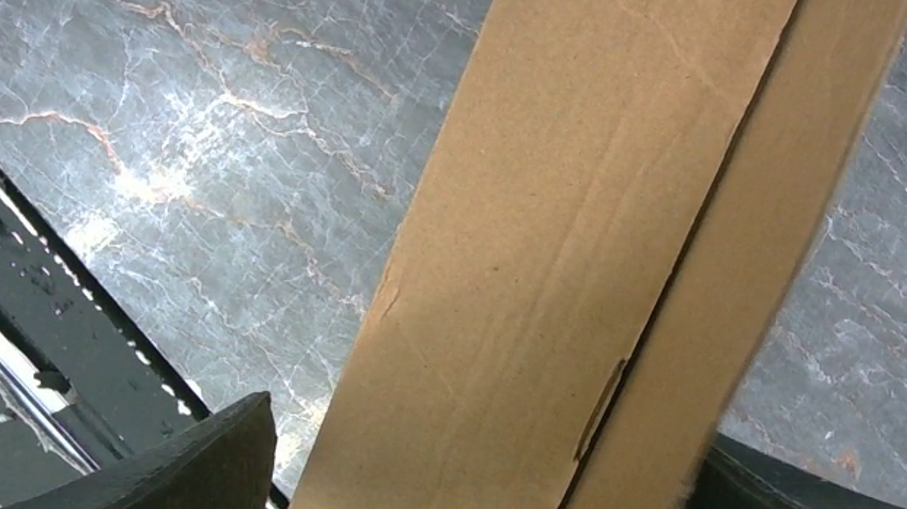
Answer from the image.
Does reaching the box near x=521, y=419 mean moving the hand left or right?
right
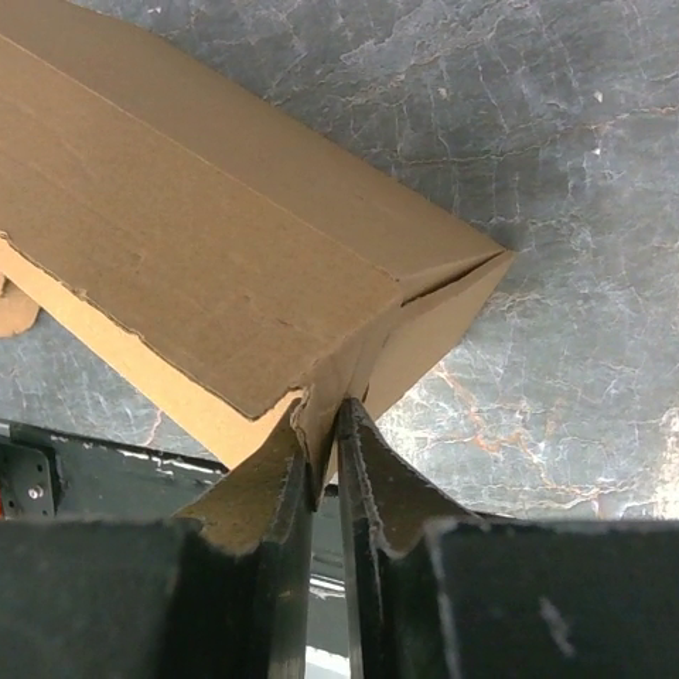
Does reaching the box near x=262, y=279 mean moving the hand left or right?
left
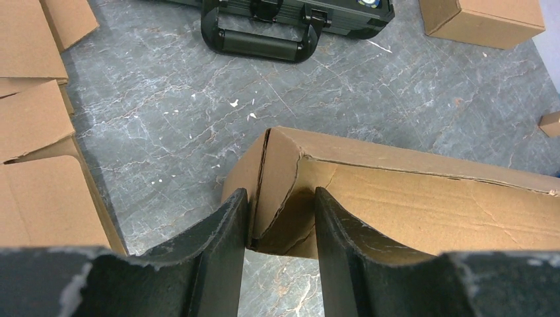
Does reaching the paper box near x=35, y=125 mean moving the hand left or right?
left
